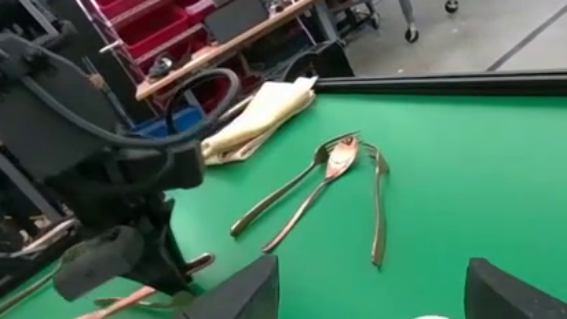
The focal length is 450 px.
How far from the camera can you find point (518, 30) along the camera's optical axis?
2.993 meters

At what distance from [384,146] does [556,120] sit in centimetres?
16.8

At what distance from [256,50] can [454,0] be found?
205.8cm

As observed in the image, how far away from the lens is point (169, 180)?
0.356 metres

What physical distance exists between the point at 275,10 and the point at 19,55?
3.163 meters

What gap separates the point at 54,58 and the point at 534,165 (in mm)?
329

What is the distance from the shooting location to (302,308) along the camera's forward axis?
0.314m

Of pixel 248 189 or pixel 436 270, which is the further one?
pixel 248 189

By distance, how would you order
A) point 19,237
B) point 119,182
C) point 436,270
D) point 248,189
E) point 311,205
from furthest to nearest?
point 19,237
point 248,189
point 311,205
point 119,182
point 436,270

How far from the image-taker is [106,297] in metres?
0.474

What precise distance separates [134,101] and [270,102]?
3.211 m

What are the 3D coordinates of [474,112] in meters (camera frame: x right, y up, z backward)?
(0.193, 0.048, -0.437)

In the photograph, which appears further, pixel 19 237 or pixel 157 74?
pixel 157 74

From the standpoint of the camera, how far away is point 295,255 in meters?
0.378

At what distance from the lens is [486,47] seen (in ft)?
9.858

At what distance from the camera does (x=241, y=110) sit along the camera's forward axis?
33.82 inches

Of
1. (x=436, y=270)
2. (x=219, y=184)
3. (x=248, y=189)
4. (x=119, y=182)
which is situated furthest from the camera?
(x=219, y=184)

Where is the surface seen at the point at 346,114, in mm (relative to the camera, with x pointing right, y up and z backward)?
(87, 60, -607)

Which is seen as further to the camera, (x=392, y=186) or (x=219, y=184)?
(x=219, y=184)

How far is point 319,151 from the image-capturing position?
0.499 m

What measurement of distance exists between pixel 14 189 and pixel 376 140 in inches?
104.77

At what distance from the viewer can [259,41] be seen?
11.418 feet

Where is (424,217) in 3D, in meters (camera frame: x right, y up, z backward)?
(0.109, -0.045, -0.331)
